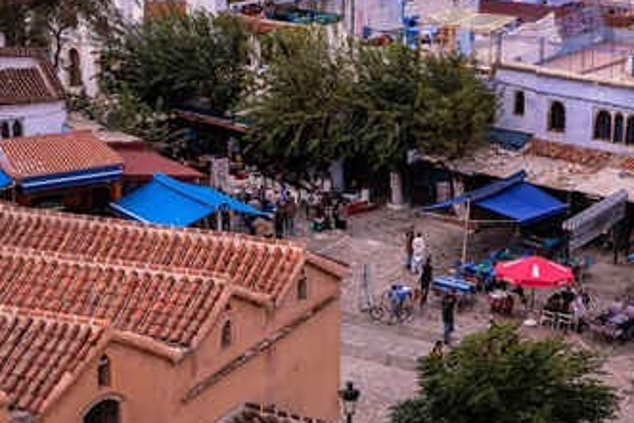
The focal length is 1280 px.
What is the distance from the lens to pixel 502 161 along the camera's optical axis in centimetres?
3356

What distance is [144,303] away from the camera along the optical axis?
1550 centimetres

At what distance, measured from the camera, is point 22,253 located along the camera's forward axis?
16.5m

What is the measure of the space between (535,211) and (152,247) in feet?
47.8

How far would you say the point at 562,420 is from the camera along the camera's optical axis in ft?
58.6

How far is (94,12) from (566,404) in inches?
1112

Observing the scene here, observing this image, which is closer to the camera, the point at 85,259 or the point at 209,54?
the point at 85,259

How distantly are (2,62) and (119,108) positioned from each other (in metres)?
3.75

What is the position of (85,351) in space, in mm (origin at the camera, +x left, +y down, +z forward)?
(2427, 1463, 13627)

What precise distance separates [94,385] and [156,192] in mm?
16848

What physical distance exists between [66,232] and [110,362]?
4.85m

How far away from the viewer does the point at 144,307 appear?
50.7ft

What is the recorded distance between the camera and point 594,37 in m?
37.6

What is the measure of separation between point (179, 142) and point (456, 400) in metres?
19.4

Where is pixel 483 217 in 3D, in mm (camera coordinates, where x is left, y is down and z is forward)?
(-4184, 144, 31960)

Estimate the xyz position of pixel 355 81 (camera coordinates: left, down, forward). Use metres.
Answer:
(-1.05, -3.56, 34.81)

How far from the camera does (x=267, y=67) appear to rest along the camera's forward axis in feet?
125

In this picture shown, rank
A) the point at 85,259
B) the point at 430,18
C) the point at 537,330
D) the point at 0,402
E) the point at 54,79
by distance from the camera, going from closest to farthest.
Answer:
the point at 0,402 → the point at 85,259 → the point at 537,330 → the point at 54,79 → the point at 430,18

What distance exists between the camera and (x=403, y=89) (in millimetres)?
33855

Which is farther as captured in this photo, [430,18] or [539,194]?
[430,18]

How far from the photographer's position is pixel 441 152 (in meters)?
32.9

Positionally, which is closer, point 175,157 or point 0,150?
point 0,150

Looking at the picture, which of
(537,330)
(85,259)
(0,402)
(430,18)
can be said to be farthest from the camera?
(430,18)
